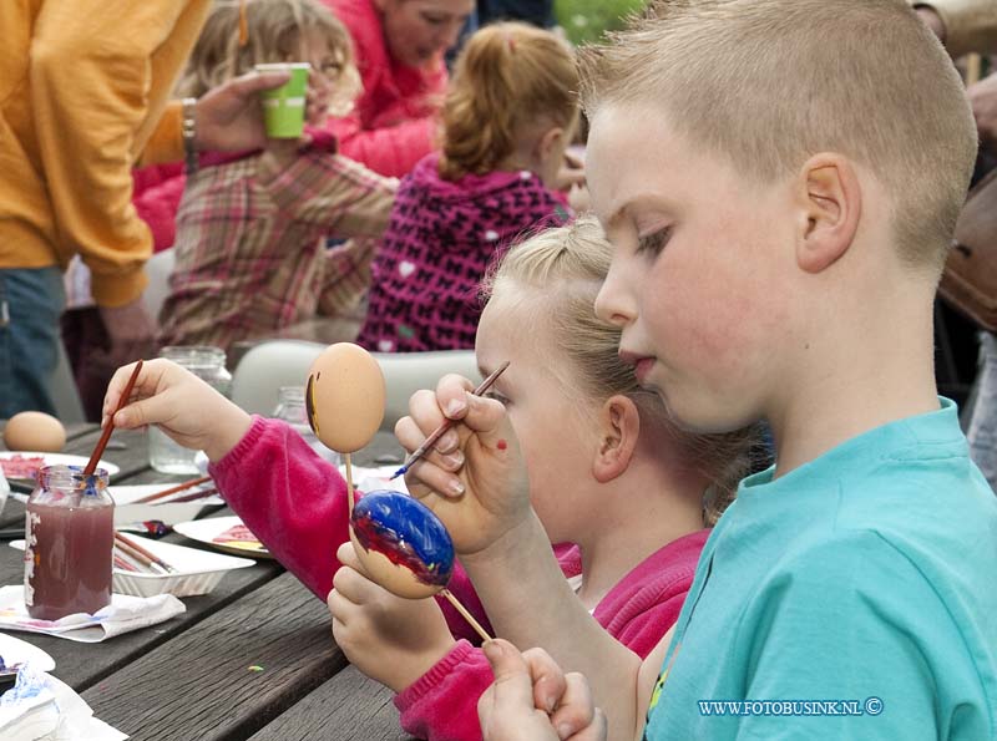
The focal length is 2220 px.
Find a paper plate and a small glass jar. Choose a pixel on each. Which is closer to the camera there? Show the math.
Paper plate: at (223, 536), depth: about 157.1 cm
Small glass jar: at (69, 543), depth: about 133.7 cm
Depths: 133.7 < 157.1
Answer: small glass jar
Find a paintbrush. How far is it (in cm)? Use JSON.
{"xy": [445, 426], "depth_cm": 117.9}
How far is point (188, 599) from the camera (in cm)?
142.2
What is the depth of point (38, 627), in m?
1.32
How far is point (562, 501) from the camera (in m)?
1.43
